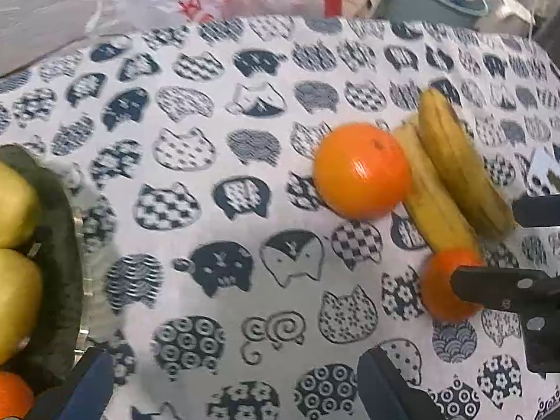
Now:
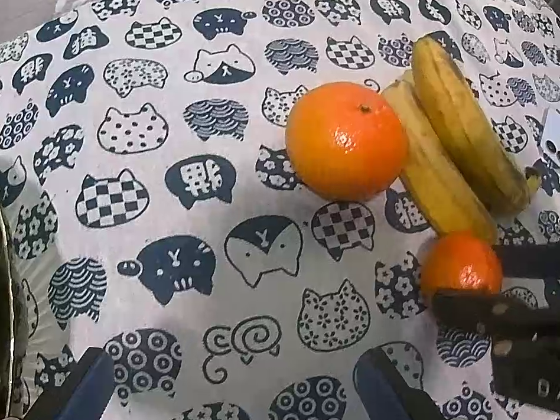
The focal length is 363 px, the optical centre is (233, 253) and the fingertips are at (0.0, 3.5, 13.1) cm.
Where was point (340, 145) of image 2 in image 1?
[358, 174]
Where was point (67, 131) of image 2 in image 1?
[125, 145]
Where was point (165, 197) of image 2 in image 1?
[212, 208]
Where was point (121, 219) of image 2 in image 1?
[176, 224]
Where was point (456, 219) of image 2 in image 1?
[450, 240]
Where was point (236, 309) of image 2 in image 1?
[270, 304]
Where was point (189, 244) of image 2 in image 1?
[232, 249]
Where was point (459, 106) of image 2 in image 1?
[456, 147]
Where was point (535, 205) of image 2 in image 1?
[519, 231]
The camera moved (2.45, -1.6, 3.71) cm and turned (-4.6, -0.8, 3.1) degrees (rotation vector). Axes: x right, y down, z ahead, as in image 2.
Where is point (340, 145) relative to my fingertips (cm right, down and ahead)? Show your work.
Same point in image 1: (358, 174)
Lens distortion: too large to triangulate
Depth by eye ≈ 16.2 cm
Right of the camera ≈ 5.1 cm
Down from the camera ≈ -5.2 cm
Offset = (right, down, depth) − fingertips = (5.1, -5.2, 16.2) − (0.0, 3.5, 13.1) = (5.1, -8.7, 3.1) cm
Between the fingers? no
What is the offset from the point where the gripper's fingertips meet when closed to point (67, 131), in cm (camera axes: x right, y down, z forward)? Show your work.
Same point in image 1: (125, 145)
Lens distortion: too large to triangulate
Depth by eye ≈ 19.6 cm
Right of the camera ≈ -10.1 cm
Down from the camera ≈ -7.5 cm
Offset = (right, down, depth) − fingertips = (-10.1, -7.5, 19.6) − (0.0, 3.5, 13.1) = (-10.1, -11.0, 6.5) cm
Between the fingers? no
